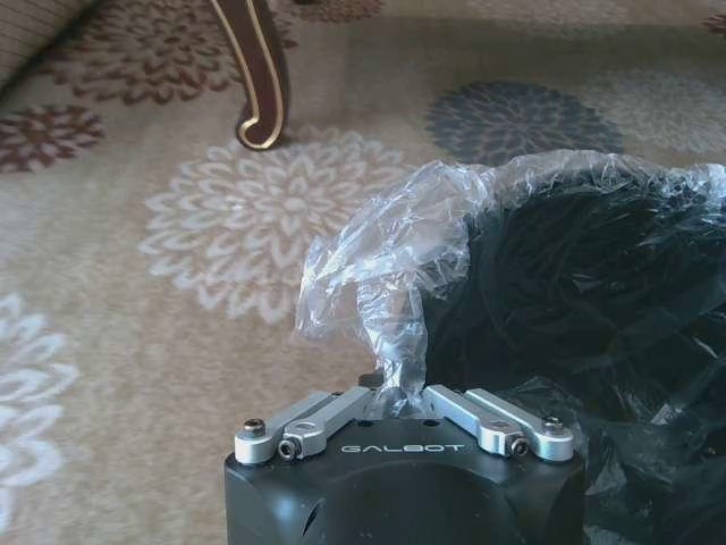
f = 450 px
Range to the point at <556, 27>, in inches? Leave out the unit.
46.3
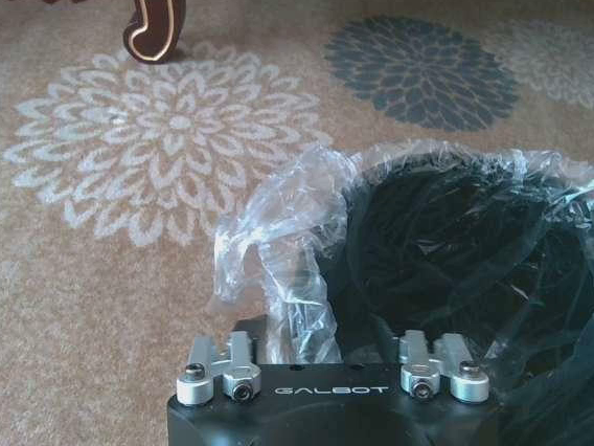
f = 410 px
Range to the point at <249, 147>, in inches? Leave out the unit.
23.8
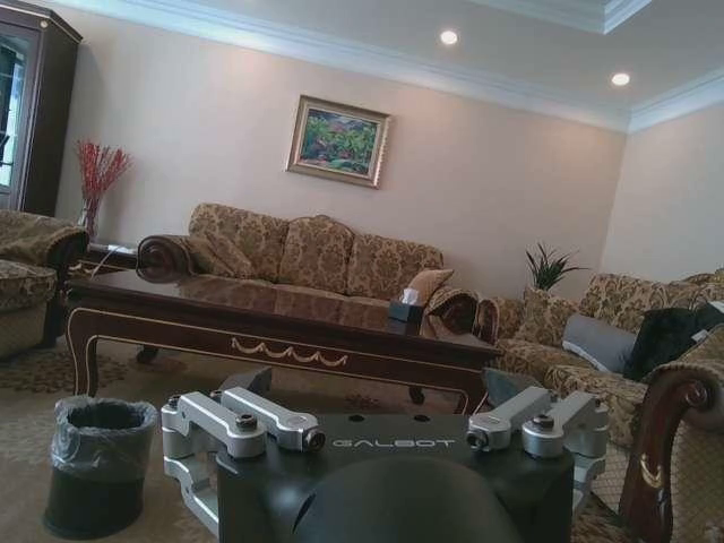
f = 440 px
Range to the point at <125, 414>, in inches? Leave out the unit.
49.1
